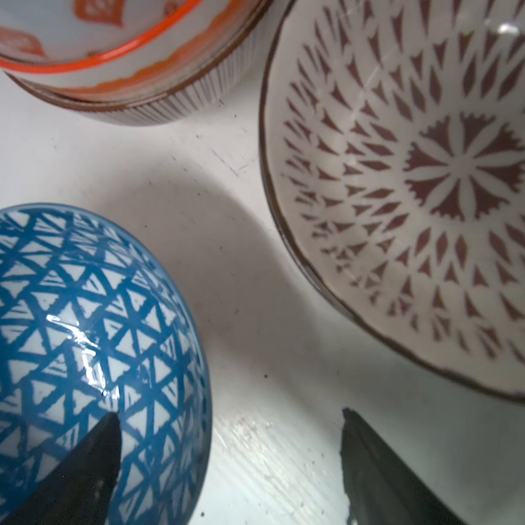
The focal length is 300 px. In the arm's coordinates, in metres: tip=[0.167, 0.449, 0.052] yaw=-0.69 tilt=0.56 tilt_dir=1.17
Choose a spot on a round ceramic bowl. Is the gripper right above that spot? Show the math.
Round ceramic bowl: at (48, 329)
Where the gripper would land: (249, 383)
Offset right in the image ~ -0.088 m
Offset up in the image ~ 0.023 m
Image right, in the arm's axes = (cos(yaw), sin(yaw)) = (cos(-0.69), sin(-0.69)) = (0.771, -0.637)
Image up, in the arm's axes = (-sin(yaw), cos(yaw)) = (0.637, 0.771)
Move = offset right * image right + offset up * image up = -0.088 * (0.771, -0.637) + 0.023 * (0.637, 0.771) = (-0.053, 0.074) m
Goal = tip + move = (0.167, 0.449) + (-0.053, 0.074) = (0.114, 0.523) m
Length of the move = sqrt((-0.053)**2 + 0.074**2) = 0.091 m
Lined up (within 0.02 m)? 0.091 >= 0.02, so no
